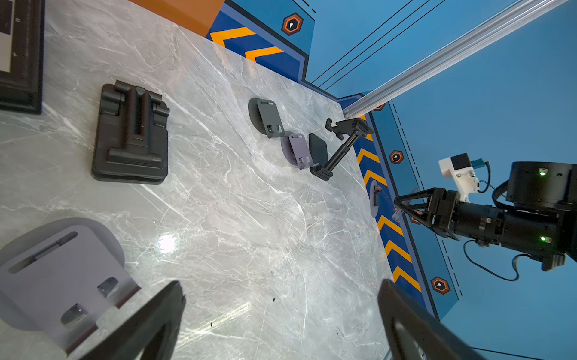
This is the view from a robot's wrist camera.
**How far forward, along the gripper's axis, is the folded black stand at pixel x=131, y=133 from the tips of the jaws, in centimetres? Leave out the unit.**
15.7

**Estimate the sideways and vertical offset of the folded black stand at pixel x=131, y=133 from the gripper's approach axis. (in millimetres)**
left by 166; up by 27

